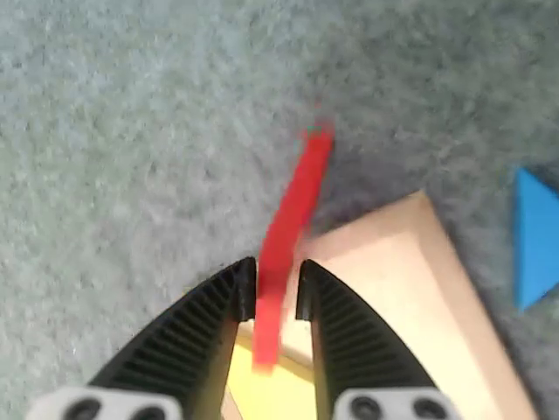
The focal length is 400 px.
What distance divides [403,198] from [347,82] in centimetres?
4.8

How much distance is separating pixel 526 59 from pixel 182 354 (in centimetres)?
13.5

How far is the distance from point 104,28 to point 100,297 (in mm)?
137

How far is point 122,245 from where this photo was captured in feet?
0.67

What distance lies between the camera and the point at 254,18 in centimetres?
16.0

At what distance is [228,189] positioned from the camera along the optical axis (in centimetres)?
17.6

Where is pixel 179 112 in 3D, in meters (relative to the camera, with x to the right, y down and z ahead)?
(-0.043, -0.042, 0.180)

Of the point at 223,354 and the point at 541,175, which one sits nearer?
the point at 223,354

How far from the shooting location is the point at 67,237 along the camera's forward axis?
0.22 metres

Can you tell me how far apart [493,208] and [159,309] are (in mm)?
158

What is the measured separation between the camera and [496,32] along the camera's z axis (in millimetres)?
130

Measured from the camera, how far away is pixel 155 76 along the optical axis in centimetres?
18.1

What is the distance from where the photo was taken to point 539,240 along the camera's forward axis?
0.13 m

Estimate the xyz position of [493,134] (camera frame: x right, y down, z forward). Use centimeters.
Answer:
(7.4, -2.4, 13.4)

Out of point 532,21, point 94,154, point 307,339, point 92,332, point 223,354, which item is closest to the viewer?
point 223,354

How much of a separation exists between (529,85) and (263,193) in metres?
0.10

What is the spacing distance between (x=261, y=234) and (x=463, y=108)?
0.09 metres

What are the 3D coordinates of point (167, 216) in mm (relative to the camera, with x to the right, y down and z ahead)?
(-52, 6, 191)

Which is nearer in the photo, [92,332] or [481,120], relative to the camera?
[481,120]

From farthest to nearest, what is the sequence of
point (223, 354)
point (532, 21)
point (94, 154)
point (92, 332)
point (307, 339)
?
1. point (92, 332)
2. point (94, 154)
3. point (307, 339)
4. point (532, 21)
5. point (223, 354)

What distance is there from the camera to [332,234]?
15.6 centimetres

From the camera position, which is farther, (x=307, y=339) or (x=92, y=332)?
(x=92, y=332)

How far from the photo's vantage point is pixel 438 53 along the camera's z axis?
13.7 cm
